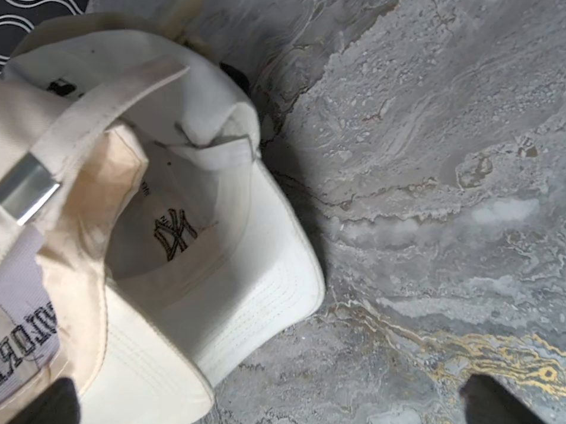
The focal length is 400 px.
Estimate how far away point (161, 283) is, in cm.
30.6
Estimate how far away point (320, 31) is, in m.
0.30
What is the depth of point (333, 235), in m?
0.30
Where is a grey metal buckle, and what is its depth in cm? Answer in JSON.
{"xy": [24, 190], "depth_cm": 15.5}
